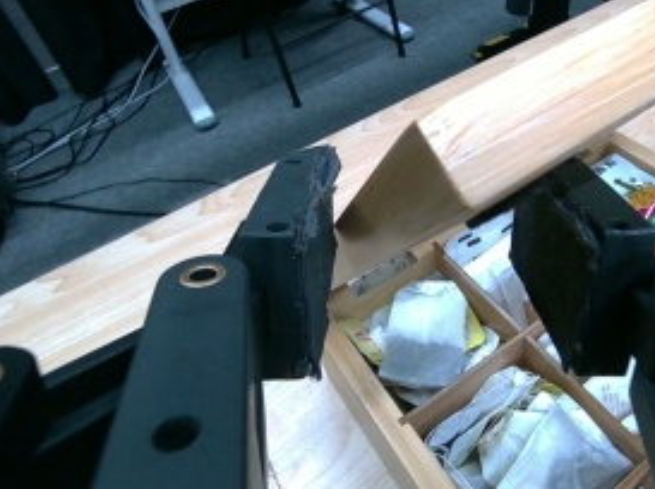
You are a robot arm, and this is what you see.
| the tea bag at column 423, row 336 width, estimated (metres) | 0.038 |
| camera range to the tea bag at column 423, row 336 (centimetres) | 25.9 |
